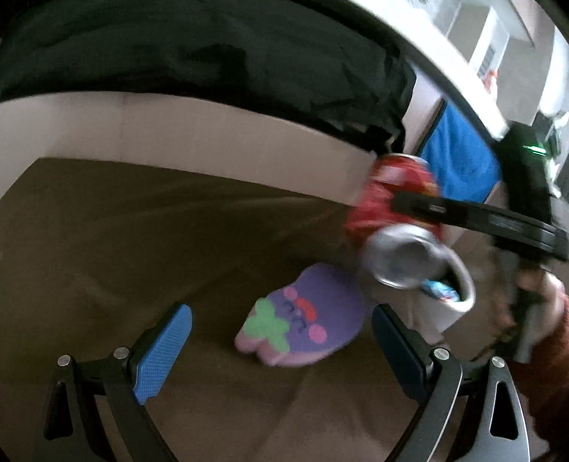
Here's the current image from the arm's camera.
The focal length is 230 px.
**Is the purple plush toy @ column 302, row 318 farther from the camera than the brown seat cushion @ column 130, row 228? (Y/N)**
N.

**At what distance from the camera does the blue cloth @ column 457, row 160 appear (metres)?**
0.347m.

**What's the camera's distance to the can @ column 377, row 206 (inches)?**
7.2in.

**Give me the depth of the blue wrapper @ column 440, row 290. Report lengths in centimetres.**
29.3cm.

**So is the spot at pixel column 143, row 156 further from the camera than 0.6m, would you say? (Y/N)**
N.

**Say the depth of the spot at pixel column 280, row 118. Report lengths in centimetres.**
28.0cm.

